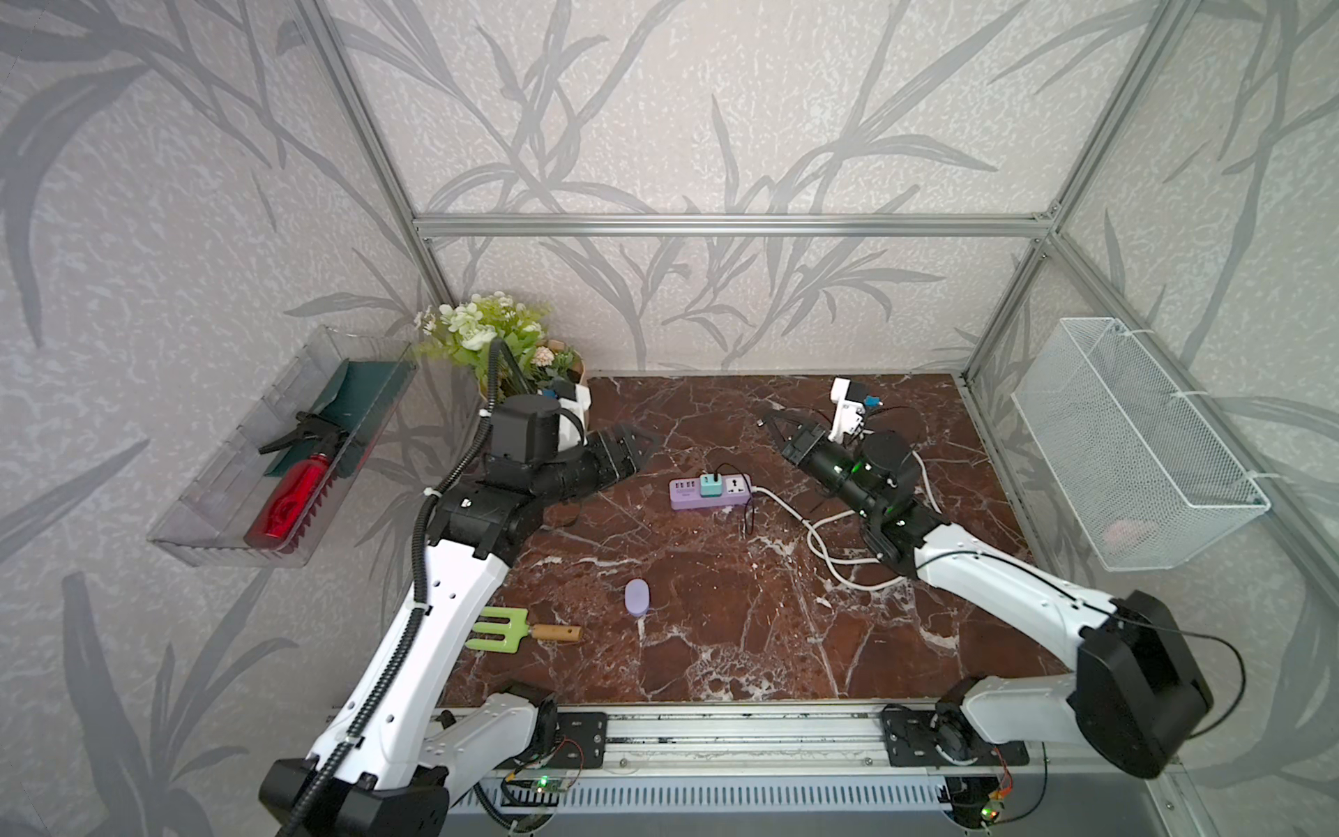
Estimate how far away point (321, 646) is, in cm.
76.2
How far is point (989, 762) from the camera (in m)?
0.729
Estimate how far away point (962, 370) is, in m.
1.254
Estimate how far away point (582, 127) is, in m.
0.850
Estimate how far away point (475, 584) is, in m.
0.447
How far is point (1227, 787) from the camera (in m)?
0.670
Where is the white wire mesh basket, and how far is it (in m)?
(1159, 489), 0.621 m
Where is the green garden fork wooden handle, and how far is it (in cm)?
(539, 632), 83.5 cm
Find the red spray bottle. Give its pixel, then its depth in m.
(297, 503), 0.600 m
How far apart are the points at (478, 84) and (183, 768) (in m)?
0.959
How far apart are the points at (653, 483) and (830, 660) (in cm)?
45.2
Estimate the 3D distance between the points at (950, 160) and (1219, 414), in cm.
55.4
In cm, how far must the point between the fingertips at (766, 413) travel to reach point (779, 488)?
32.1
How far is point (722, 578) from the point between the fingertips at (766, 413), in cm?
33.7
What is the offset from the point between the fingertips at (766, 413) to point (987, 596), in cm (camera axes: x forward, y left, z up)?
-23.2, -19.8, -18.9
